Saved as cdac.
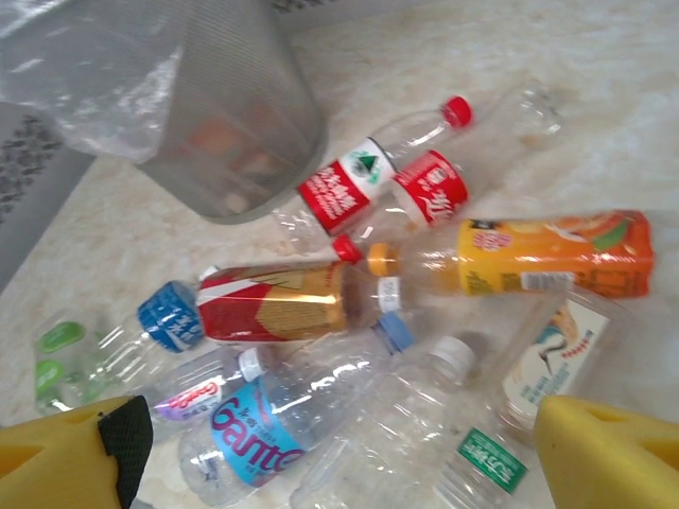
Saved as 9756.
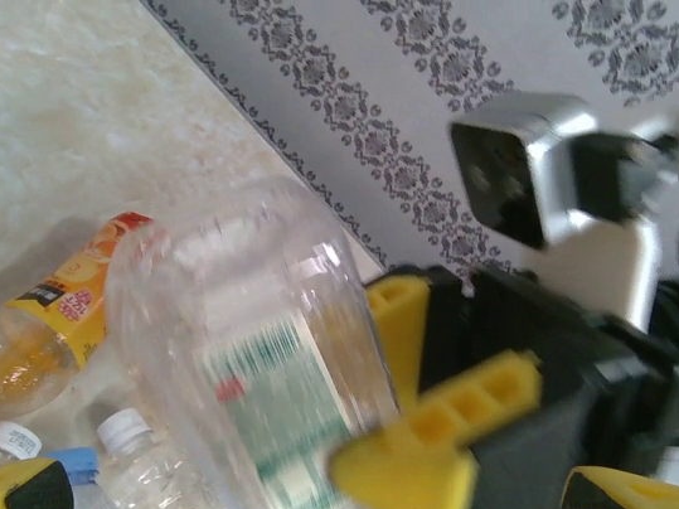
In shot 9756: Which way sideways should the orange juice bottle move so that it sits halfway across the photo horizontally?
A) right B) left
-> A
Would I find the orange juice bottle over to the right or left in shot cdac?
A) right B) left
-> A
